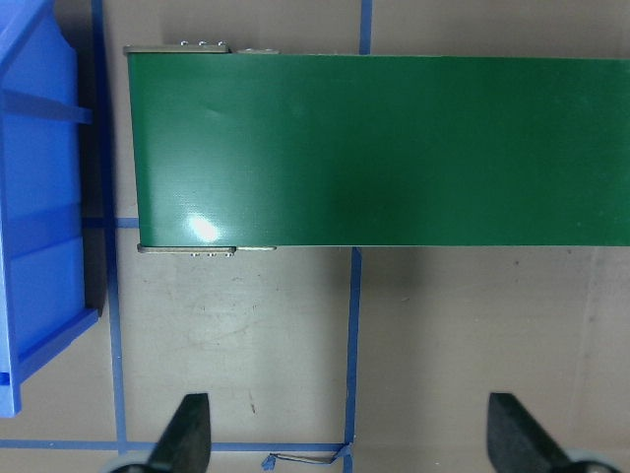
<question>Quick one: depth of point (344,365)? Measure in cm. Just the number.</question>
<answer>47.2</answer>
<question>I'm wondering how far point (348,122) is from point (344,365). Measure in cm. Just the number.</question>
<answer>25.0</answer>
<question>What's the camera depth reading for point (348,122)? Measure in cm. Just the number.</question>
<answer>36.2</answer>
<question>Point (290,223) vs point (68,413): is the first one nearer the camera?</question>
<answer>yes</answer>
<question>Give an estimate of the distance between point (290,223) and point (68,413). Measure in cm. Just the number.</question>
<answer>32.5</answer>
